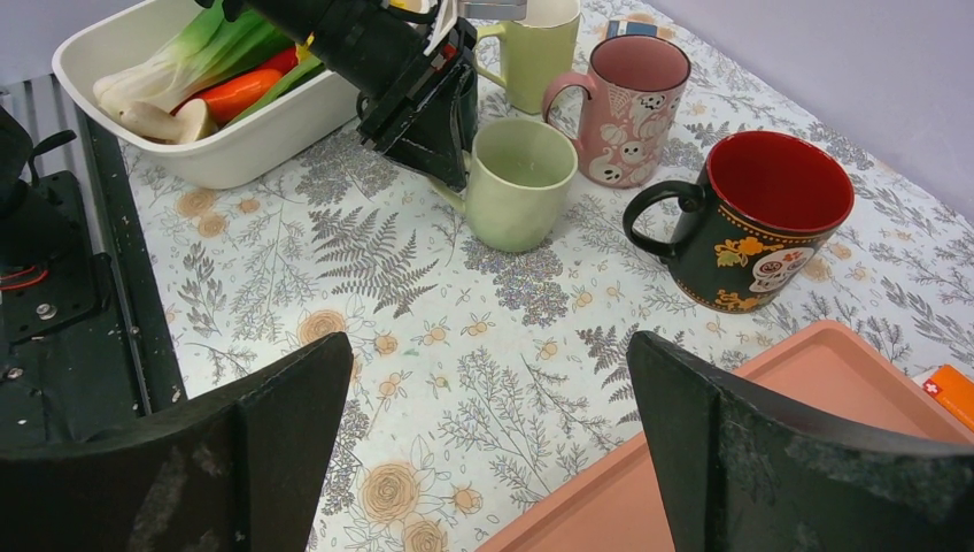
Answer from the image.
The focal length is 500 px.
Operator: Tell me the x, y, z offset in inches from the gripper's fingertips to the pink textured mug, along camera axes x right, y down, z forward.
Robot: (5.7, -8.5, 12.4)
